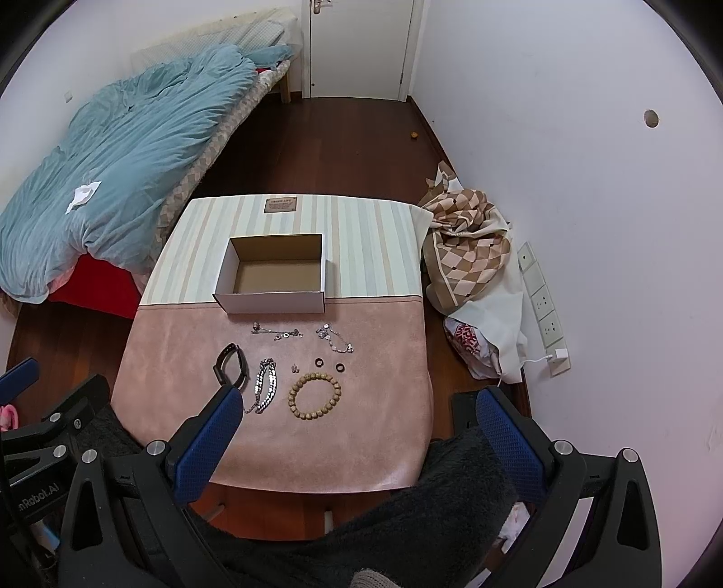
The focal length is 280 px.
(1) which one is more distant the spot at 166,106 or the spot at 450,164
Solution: The spot at 450,164.
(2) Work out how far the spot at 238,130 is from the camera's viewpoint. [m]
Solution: Approx. 1.606 m.
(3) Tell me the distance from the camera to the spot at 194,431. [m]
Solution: Approx. 0.073 m.
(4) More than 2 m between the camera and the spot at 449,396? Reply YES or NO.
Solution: NO.
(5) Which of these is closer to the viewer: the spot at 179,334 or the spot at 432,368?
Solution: The spot at 179,334.
